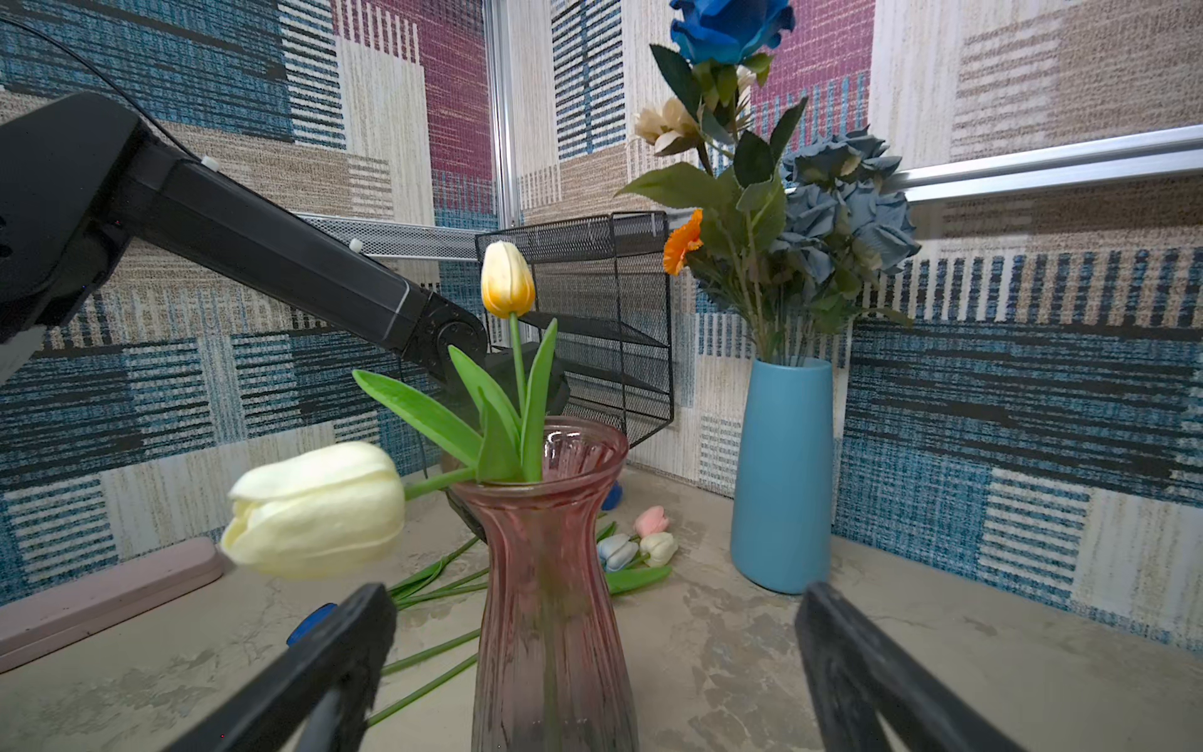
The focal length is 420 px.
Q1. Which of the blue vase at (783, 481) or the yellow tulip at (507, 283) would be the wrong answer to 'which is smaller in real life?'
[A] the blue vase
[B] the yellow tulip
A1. A

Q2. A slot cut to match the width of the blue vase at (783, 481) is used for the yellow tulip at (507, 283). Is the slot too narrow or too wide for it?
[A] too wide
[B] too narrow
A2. A

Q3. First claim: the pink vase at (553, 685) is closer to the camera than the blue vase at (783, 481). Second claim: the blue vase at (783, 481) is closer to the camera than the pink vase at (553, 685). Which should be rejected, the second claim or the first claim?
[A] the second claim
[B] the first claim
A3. A

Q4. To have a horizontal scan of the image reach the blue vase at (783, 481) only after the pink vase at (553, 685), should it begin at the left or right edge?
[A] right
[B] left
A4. B

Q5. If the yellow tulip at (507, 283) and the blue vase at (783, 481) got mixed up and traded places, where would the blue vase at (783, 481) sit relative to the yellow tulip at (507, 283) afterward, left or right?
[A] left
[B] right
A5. A

